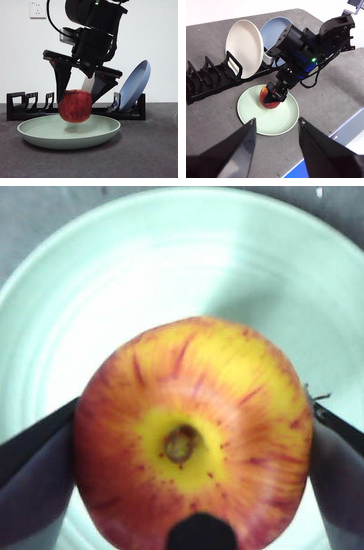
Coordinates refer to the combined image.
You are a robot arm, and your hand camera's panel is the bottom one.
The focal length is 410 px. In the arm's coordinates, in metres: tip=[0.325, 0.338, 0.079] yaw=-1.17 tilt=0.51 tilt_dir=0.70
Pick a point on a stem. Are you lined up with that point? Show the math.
Stem: at (180, 445)
Where the gripper would land: (194, 408)
Gap right in the picture ≈ 0.001 m
Gap up in the picture ≈ -0.007 m
Picture right, in the arm's axes = (cos(yaw), sin(yaw)) = (cos(-1.17), sin(-1.17)) = (0.390, -0.921)
Picture up, in the arm's axes = (-sin(yaw), cos(yaw)) = (0.921, 0.390)
Move = gap right × picture right + gap up × picture up = 0.001 × (0.390, -0.921) + (-0.007) × (0.921, 0.390) = (-0.006, -0.004) m
Target = tip + move = (0.325, 0.338) + (-0.006, -0.004) = (0.319, 0.334) m
Length of the move = √((-0.006)² + (-0.004)²) = 0.007 m
Lined up (within 0.02 m)? 0.007 < 0.02, so yes
